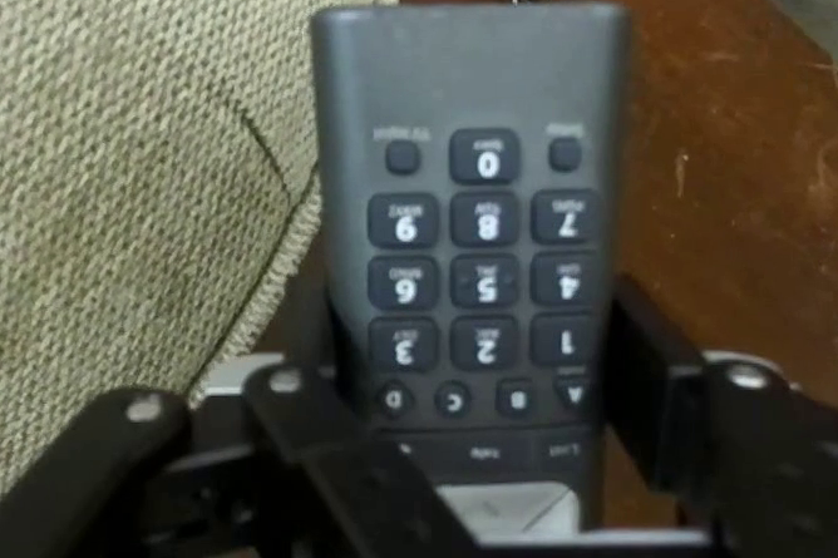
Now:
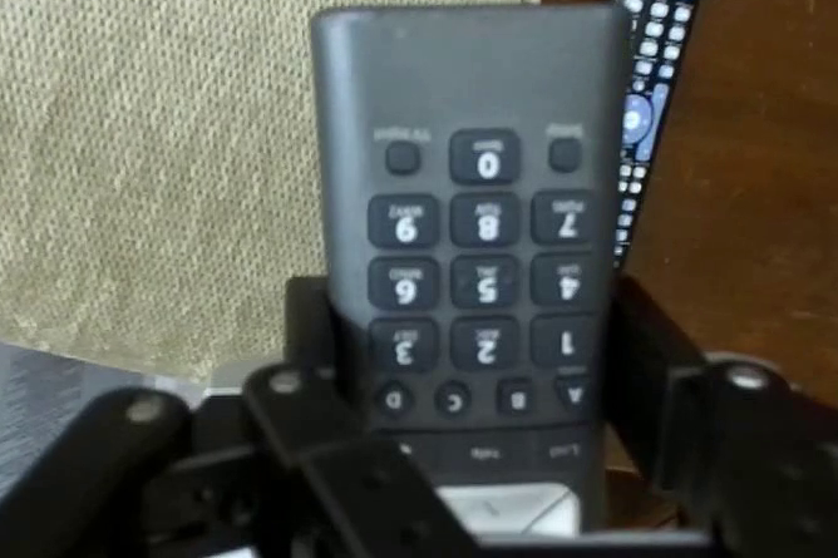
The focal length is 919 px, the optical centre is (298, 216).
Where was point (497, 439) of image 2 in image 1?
moved
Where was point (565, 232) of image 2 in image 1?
moved
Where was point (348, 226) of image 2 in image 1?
moved
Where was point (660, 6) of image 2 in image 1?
hidden
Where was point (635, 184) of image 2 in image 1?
hidden
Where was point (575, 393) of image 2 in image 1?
moved
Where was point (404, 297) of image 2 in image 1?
moved
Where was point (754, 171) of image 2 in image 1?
hidden
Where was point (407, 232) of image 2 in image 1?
moved
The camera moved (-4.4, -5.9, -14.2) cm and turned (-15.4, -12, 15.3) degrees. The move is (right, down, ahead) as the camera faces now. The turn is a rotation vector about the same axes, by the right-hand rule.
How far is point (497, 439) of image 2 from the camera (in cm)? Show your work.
Same point in image 1: it moved, so can't triangulate
Estimated depth ~ 15.4 cm
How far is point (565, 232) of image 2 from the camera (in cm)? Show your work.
Same point in image 1: it moved, so can't triangulate
Estimated depth ~ 14.7 cm
